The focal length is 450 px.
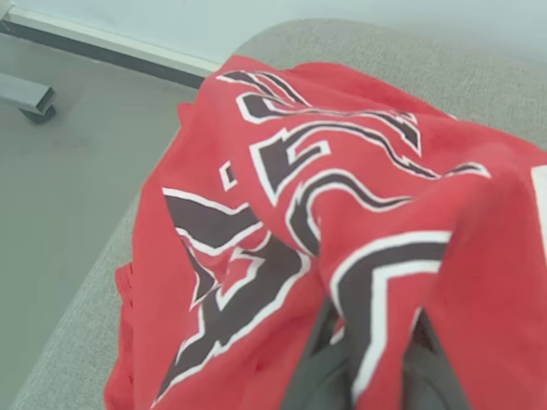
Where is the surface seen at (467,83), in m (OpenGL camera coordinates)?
(0.142, 0.090, -0.322)

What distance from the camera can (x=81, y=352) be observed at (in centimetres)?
25.4

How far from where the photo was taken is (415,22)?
0.468 meters

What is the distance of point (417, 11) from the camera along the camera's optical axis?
18.02 inches

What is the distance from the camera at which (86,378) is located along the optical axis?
24.6 centimetres

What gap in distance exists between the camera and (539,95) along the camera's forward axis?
0.307 meters

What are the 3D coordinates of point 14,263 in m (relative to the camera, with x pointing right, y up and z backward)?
(-0.344, -0.081, -0.654)

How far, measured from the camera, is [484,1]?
0.419m

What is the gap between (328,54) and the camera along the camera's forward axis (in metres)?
0.360

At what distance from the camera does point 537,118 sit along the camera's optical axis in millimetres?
295

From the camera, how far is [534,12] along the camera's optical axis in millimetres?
404

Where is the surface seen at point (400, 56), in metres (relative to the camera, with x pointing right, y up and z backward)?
(0.097, 0.113, -0.346)
